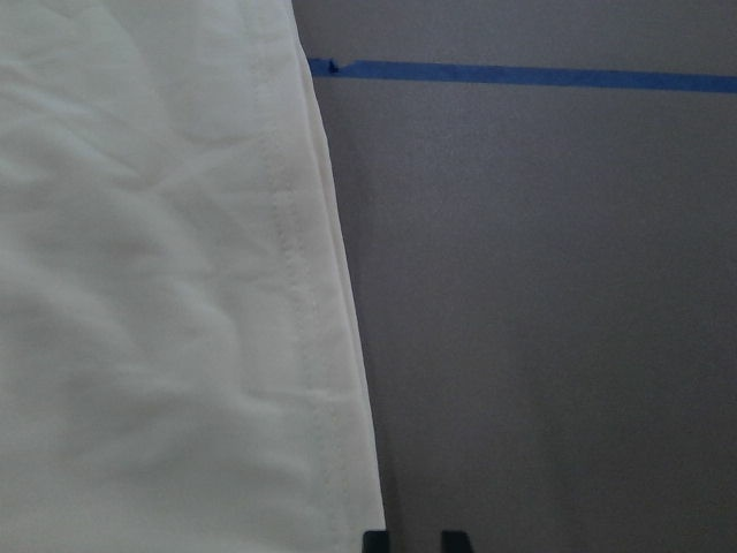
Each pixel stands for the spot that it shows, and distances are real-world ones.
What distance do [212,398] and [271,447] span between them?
28 mm

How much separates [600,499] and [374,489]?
0.268 ft

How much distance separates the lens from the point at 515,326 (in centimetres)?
21.1

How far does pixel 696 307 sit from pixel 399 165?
137 millimetres

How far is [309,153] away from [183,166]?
0.170 ft

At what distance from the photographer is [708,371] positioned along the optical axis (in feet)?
0.691

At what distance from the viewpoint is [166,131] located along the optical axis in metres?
0.226

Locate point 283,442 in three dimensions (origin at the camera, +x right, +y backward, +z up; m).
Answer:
(-0.030, -0.187, -0.059)

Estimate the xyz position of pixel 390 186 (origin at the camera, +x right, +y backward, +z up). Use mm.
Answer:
(9, -228, 38)

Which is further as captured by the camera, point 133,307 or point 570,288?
point 570,288

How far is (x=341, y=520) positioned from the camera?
180 mm

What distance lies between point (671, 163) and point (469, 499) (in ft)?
0.576

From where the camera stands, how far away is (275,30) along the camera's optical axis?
24.0 centimetres

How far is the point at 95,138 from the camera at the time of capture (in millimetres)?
220

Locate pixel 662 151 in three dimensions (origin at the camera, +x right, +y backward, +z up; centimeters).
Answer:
(13.5, -24.5, 5.7)

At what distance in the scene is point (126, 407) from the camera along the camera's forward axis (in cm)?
18.5

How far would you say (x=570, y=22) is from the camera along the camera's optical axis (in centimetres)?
26.8

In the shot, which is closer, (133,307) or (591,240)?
(133,307)

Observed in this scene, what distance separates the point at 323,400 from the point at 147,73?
163mm

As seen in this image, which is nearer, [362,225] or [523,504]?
[523,504]

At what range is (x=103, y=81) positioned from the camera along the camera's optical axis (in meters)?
0.232
